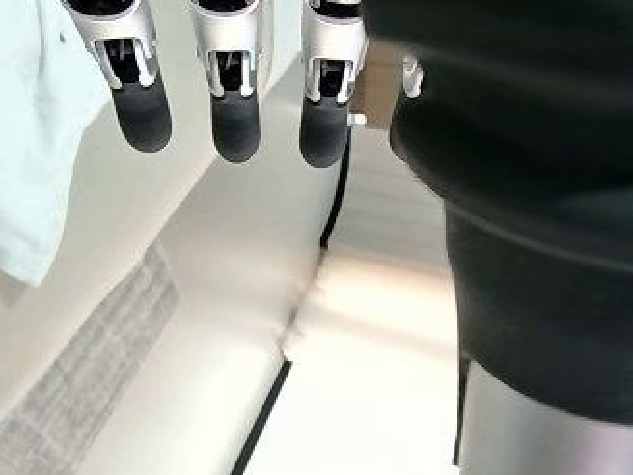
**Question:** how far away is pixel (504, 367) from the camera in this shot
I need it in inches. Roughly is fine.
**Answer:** 3

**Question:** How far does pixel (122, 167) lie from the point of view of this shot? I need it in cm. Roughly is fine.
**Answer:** 51

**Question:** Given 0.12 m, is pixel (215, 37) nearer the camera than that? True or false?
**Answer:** False

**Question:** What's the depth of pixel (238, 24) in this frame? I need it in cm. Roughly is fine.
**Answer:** 15

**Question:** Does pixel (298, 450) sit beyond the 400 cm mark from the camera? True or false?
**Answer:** False

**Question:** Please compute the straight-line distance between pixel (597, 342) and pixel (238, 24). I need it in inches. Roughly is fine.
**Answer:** 4

